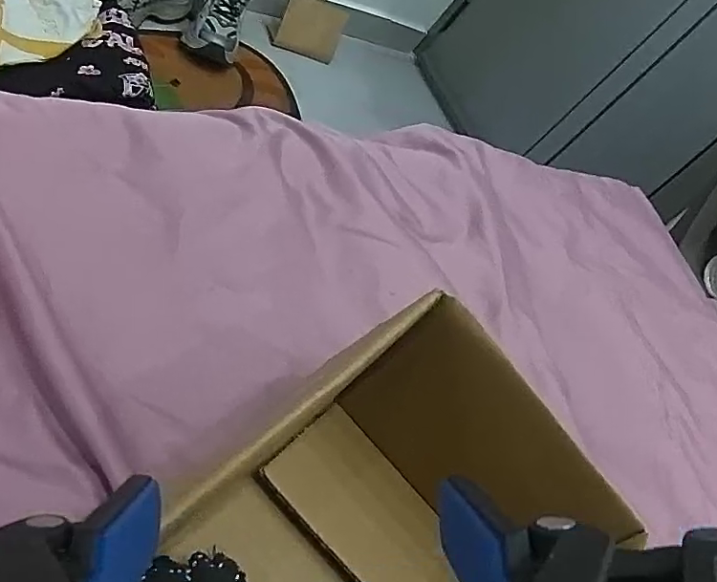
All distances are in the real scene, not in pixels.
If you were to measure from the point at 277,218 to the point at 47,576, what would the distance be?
0.337m

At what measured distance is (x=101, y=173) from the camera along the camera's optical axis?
350 millimetres

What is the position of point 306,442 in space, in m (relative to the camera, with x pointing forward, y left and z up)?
(0.327, 0.024, -0.071)

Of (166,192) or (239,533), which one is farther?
(166,192)

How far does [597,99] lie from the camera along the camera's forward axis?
1375 millimetres

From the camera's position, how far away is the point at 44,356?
275mm

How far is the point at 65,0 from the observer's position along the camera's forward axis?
89.2 cm

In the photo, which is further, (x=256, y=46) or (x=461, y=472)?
(x=256, y=46)

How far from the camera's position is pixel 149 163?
37.2 cm

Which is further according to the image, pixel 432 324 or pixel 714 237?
pixel 714 237

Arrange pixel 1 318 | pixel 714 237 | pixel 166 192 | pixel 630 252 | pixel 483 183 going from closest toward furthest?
1. pixel 1 318
2. pixel 166 192
3. pixel 483 183
4. pixel 630 252
5. pixel 714 237

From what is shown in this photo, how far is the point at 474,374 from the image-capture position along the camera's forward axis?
312 millimetres

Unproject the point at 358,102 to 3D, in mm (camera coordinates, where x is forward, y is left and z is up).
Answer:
(1463, -4, 396)

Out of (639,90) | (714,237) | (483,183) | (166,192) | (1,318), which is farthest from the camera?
(639,90)

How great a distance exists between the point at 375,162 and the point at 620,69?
1058mm

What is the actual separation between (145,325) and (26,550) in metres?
0.241

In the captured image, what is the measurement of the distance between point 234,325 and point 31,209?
115 mm

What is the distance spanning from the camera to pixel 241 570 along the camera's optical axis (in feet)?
0.884

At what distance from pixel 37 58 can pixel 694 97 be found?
112.2cm

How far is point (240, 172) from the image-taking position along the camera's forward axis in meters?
0.406

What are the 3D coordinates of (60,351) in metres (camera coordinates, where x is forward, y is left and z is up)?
(0.280, 0.125, -0.025)

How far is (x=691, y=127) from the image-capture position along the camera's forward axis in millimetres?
1222

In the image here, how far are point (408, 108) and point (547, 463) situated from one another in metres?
1.360
